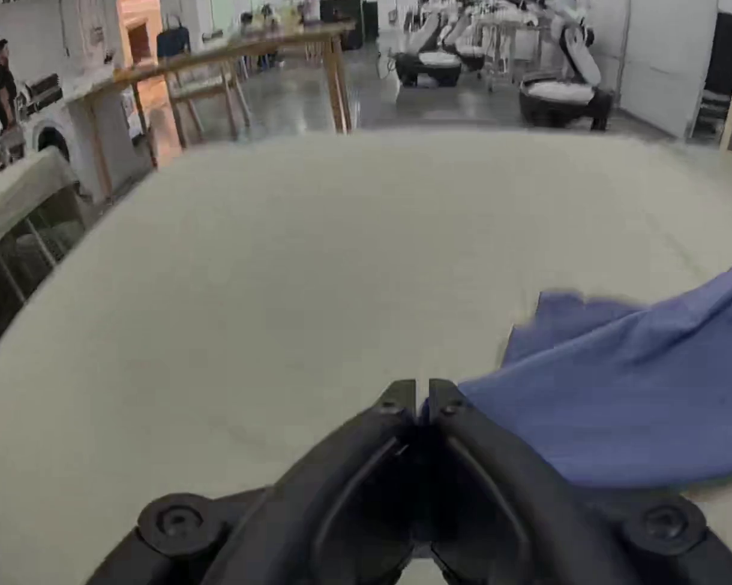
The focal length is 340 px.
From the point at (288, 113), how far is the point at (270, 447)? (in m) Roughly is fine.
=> About 3.2m
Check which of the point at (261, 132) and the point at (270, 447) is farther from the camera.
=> The point at (261, 132)
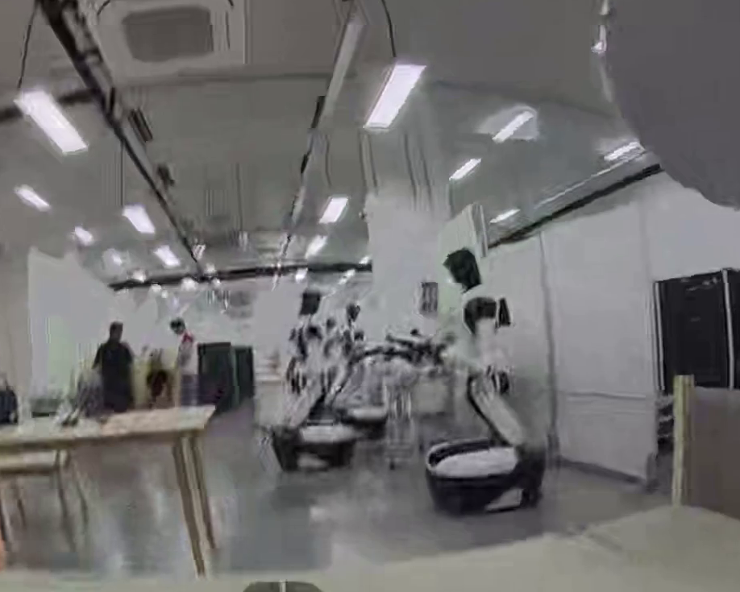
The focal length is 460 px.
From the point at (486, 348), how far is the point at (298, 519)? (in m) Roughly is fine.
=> About 1.5m
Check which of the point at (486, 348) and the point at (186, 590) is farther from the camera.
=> The point at (486, 348)
